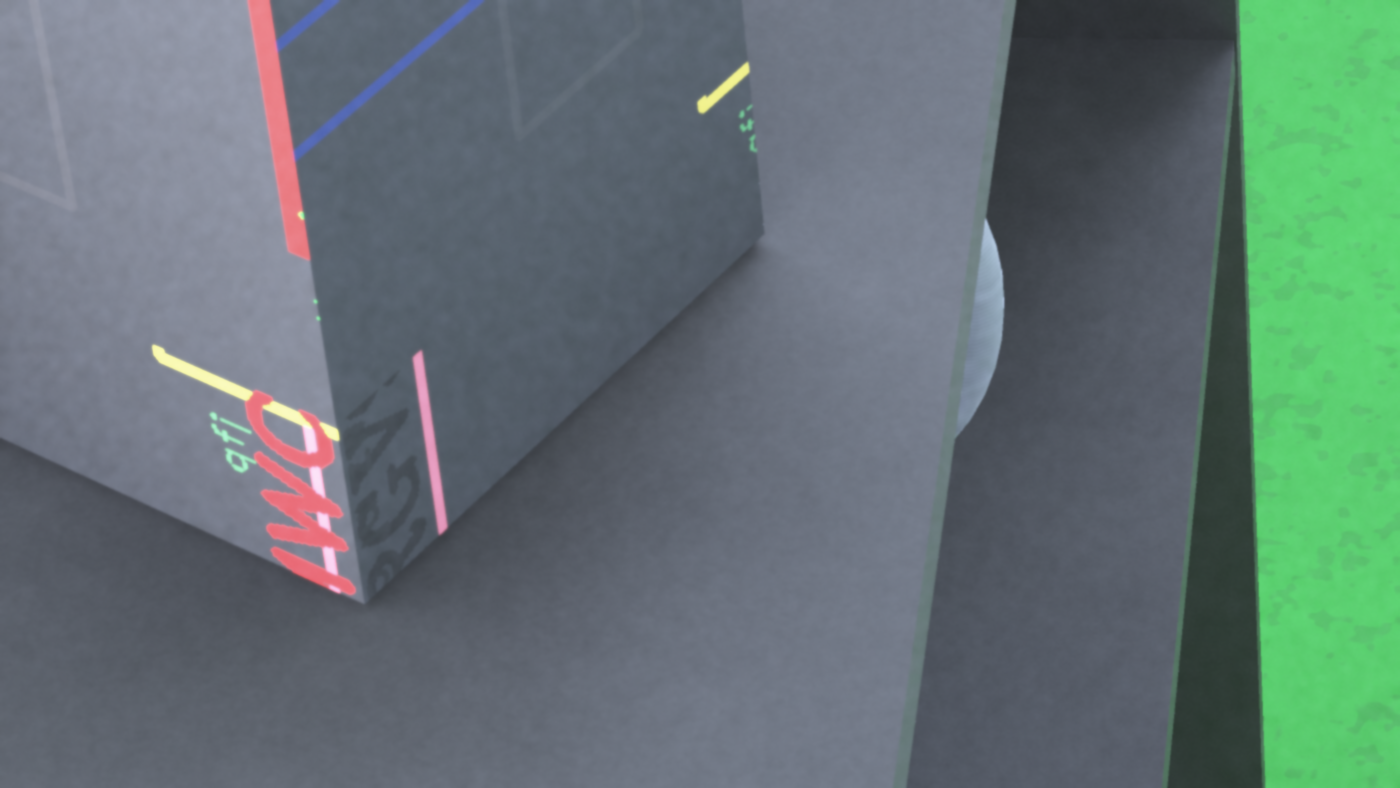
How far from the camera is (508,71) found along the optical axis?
1.869 ft

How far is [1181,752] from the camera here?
1116 mm

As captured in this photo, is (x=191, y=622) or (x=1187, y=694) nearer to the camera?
(x=191, y=622)

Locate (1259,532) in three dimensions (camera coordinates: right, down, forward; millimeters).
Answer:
(113, 28, 1274)

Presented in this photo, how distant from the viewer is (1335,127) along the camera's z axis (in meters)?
1.371

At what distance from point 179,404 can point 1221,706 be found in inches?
21.57

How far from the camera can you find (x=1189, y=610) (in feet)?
3.588

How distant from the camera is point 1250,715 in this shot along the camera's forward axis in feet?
3.636

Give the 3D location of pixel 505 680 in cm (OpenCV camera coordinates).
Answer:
(-1.8, 2.6, 57.3)

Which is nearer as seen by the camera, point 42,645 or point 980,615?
point 42,645

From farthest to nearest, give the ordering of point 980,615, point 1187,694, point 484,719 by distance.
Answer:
1. point 1187,694
2. point 980,615
3. point 484,719

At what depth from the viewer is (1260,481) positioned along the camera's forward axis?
4.218 ft

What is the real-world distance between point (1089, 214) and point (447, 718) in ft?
1.388

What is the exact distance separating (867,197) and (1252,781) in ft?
1.678

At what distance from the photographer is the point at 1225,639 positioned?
109.7 centimetres

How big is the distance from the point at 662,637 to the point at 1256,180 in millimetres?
797

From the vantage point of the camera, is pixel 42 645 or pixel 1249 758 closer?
pixel 42 645

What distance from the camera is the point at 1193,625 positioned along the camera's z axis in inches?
43.14

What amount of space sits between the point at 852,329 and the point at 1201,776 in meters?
0.524

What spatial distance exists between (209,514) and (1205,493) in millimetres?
505

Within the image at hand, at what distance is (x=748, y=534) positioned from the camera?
1.919 feet

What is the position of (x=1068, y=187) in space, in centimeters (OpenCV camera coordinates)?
(5.8, -3.2, 98.6)

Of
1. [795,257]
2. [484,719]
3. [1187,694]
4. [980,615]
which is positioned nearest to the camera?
[484,719]
